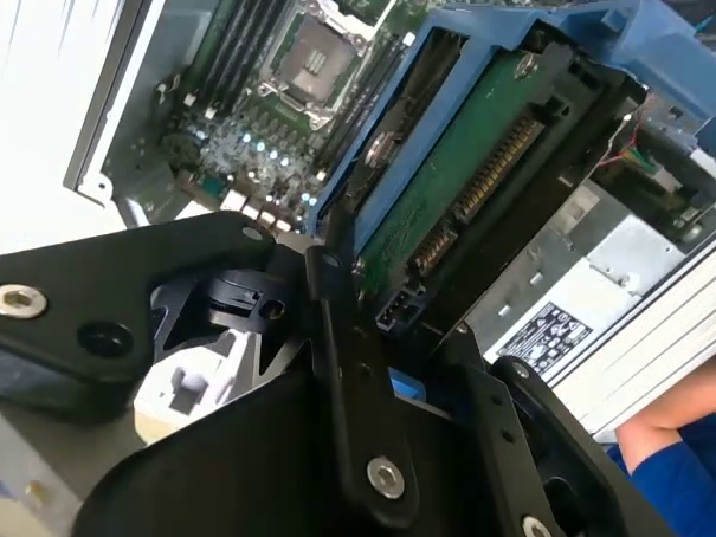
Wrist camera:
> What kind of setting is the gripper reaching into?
Inside an open computer case
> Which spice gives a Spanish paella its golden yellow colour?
Saffron
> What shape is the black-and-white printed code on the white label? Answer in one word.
Square
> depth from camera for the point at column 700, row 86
0.081 m
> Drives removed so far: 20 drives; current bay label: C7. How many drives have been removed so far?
20 drives have been removed so far.
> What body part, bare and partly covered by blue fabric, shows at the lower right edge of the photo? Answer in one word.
Arm
